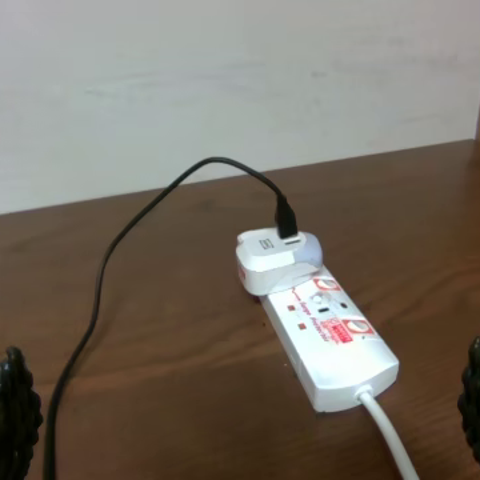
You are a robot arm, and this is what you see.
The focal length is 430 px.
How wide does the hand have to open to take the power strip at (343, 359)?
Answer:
around 6.3 cm
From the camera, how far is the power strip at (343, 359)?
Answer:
around 28.6 cm
